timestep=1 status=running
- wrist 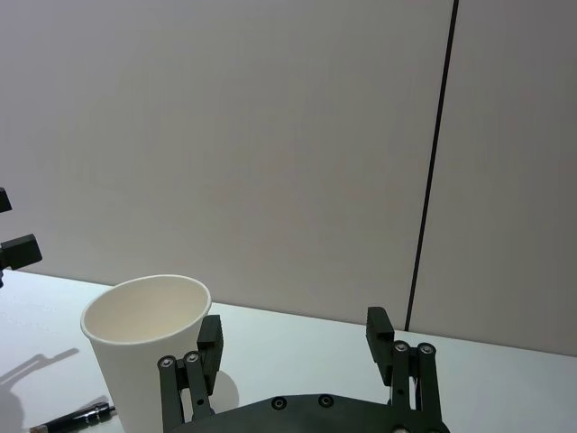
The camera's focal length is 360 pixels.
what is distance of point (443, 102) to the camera 0.320 meters
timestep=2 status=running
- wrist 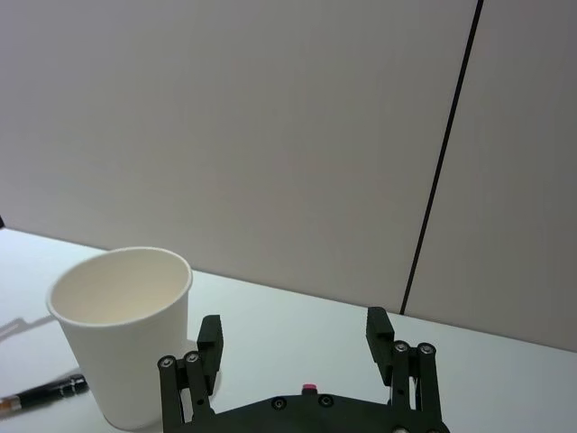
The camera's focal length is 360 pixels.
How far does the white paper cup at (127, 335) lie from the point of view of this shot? 0.222 meters
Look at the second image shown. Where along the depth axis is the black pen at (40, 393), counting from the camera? 0.285 meters
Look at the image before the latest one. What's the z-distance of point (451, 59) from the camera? 0.306 meters
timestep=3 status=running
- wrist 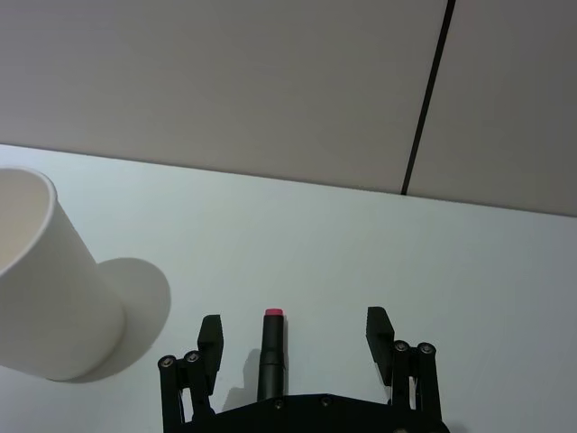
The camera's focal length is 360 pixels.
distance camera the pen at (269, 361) 0.223 meters
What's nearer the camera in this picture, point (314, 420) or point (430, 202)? point (314, 420)
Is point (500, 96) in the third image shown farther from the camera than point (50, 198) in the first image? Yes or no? no
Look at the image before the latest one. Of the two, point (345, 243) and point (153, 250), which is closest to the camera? point (153, 250)
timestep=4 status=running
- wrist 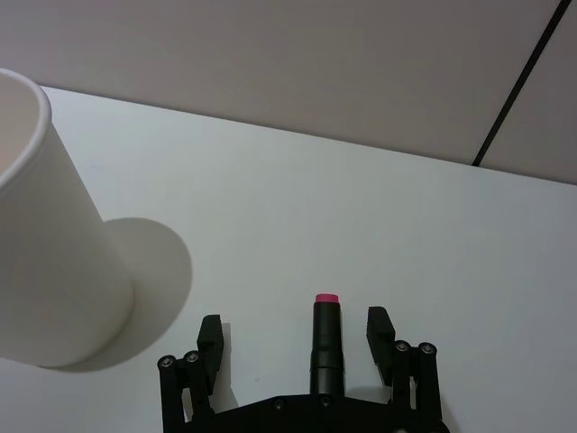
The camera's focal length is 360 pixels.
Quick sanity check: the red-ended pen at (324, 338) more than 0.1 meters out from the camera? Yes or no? yes
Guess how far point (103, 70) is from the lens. 0.304 meters
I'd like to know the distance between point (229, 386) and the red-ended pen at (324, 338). 0.057 meters
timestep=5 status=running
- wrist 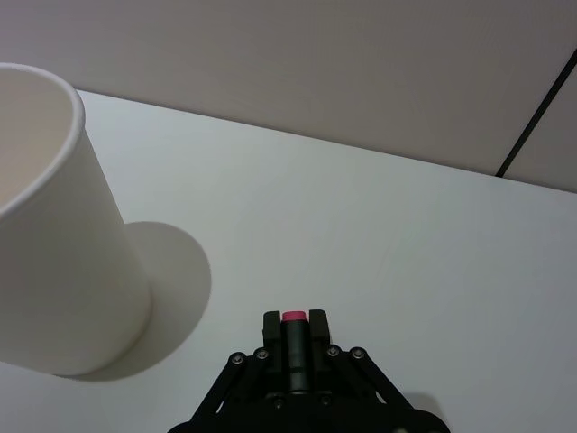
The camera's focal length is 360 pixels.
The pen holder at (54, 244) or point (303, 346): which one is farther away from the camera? point (303, 346)
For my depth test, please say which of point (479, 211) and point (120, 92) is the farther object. point (120, 92)
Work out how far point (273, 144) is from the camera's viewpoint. 0.270 meters
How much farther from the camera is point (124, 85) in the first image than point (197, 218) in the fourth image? 0.145 meters
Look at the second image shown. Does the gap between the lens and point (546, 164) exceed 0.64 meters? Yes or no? no
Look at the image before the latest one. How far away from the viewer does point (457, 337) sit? 0.187 meters
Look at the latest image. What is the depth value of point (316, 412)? 0.100 meters
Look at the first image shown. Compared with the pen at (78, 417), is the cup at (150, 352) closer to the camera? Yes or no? yes
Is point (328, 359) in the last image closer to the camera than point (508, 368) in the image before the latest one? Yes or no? yes
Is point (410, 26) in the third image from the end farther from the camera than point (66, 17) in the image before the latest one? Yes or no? no
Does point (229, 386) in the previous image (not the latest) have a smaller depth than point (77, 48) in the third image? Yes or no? yes
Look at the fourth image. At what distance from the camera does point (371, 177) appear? 0.258 meters
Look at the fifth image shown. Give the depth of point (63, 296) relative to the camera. 0.123 meters
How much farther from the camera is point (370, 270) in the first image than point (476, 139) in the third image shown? 0.152 meters
